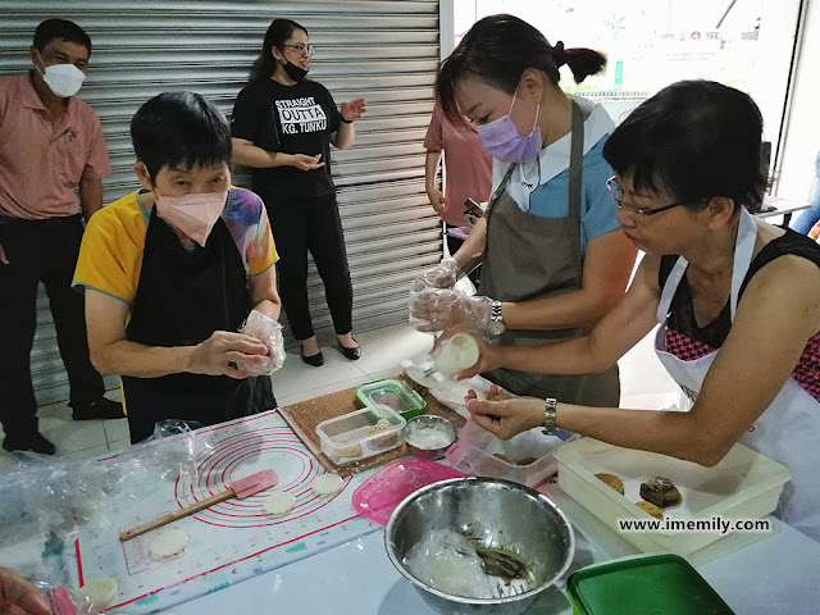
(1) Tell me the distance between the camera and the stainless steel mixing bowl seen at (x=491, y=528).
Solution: 1.39 metres
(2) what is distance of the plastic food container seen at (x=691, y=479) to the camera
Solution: 1.44 metres
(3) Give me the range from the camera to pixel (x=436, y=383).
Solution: 1.80 metres
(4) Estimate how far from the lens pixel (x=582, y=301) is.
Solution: 1.71 metres
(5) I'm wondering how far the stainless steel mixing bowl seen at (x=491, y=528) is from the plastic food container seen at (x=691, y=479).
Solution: 0.36 metres
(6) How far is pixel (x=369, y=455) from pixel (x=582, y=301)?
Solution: 0.54 metres
